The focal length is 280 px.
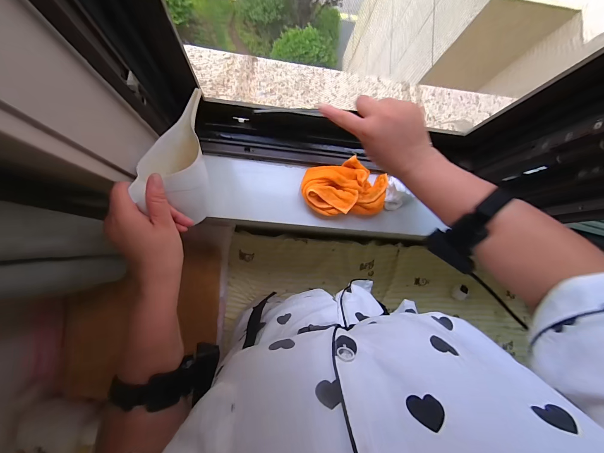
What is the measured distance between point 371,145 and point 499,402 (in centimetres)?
29.7

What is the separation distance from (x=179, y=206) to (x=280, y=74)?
37.1 centimetres

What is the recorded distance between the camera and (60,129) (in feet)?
0.909

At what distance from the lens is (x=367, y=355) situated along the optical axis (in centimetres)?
22.9

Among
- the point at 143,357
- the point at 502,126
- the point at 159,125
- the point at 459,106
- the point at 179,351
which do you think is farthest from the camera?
the point at 459,106

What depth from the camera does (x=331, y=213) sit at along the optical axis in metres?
0.493

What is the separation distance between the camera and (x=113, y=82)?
0.304 m

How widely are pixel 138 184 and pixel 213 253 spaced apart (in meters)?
0.477

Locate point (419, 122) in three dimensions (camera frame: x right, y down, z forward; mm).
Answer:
(151, -134, 354)

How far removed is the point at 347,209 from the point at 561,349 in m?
0.308

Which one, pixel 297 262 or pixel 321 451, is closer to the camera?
pixel 321 451

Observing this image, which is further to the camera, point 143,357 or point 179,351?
point 179,351

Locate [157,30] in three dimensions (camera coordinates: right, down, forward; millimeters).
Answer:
(-155, -211, 296)

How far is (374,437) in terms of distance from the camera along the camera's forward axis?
6.84 inches

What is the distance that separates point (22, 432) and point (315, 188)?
0.882 metres

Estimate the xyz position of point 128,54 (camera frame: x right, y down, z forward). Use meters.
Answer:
(-0.190, -0.189, 0.302)

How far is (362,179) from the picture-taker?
0.499m

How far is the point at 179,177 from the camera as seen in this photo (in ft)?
1.233

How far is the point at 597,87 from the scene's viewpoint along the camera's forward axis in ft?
1.109

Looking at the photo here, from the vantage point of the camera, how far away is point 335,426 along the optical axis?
0.181 meters

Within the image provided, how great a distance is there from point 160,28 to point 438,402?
1.412 feet

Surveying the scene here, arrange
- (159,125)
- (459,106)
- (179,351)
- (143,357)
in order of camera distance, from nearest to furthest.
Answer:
(143,357) < (179,351) < (159,125) < (459,106)

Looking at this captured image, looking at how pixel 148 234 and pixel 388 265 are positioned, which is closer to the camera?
pixel 148 234
